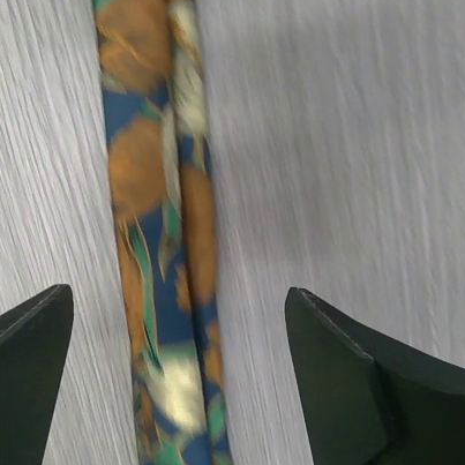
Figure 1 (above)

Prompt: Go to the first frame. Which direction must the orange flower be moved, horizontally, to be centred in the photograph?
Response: right

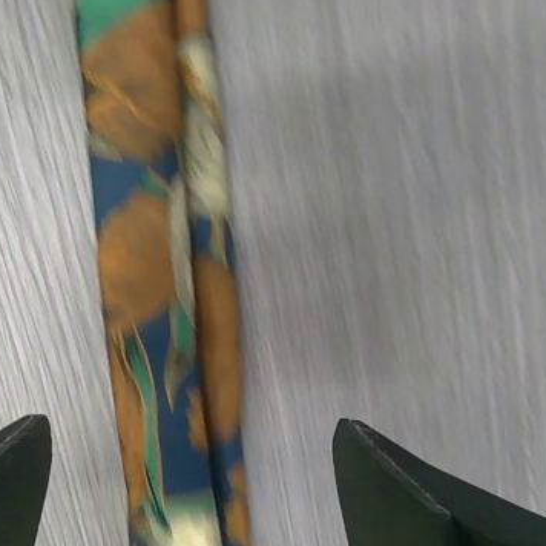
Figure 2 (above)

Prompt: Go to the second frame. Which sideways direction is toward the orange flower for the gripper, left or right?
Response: left

